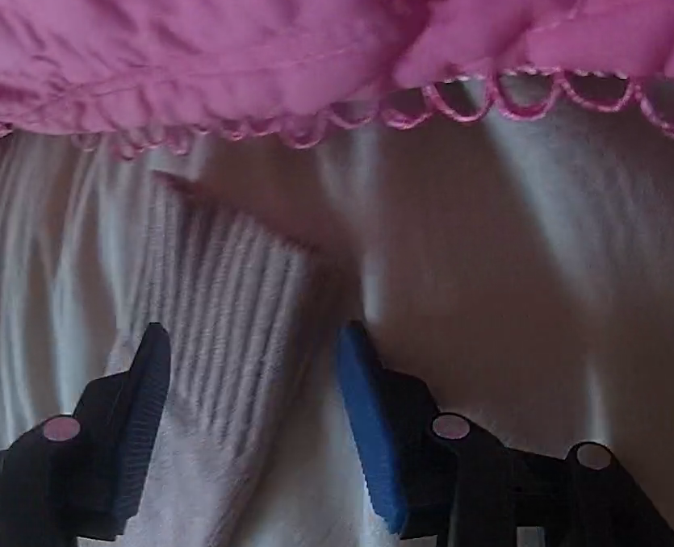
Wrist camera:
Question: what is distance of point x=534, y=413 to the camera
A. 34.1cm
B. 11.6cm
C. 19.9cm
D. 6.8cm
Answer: B.

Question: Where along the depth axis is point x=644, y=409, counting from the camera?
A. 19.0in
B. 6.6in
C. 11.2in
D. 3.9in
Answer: D.

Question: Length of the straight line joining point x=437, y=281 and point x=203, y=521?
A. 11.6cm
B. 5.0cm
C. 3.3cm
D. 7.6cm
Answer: A.

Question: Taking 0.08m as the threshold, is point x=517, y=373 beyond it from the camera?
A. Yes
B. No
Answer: A.

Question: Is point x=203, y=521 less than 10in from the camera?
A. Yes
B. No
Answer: A.

